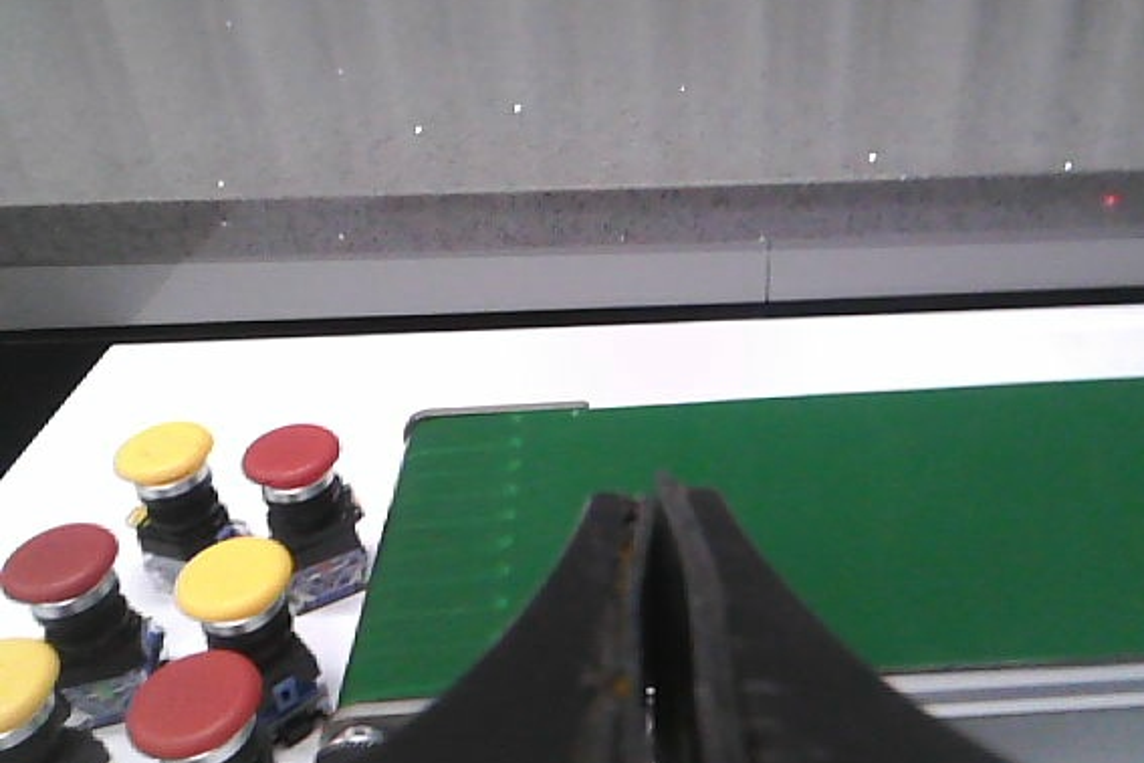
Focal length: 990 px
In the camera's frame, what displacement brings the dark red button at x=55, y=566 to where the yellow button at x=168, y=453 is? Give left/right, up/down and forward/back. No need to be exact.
right 0 inches, up 1 inch, forward 2 inches

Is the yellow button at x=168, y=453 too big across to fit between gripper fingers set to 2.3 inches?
no

